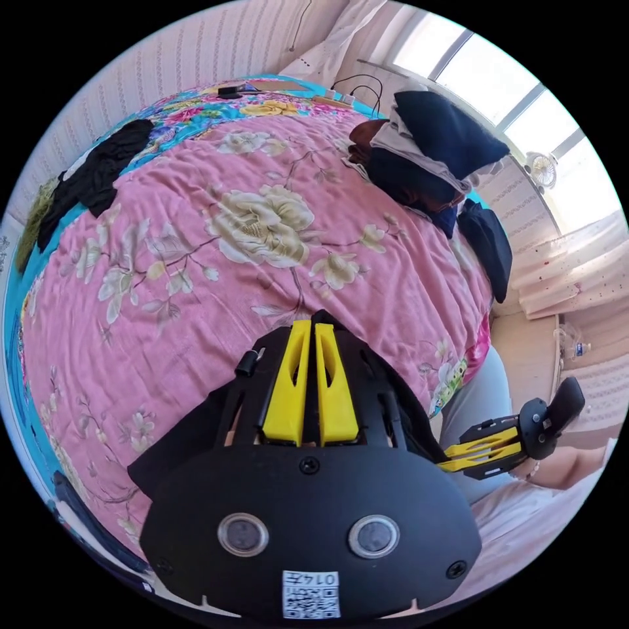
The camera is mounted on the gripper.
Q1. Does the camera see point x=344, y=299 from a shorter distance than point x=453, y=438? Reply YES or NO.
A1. YES

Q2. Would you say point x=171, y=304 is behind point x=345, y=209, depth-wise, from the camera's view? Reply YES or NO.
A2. NO

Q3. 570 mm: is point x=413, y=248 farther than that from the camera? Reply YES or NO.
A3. NO

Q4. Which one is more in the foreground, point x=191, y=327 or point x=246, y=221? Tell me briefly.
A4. Point x=191, y=327.

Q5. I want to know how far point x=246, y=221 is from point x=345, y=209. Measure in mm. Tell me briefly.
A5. Close to 181 mm.

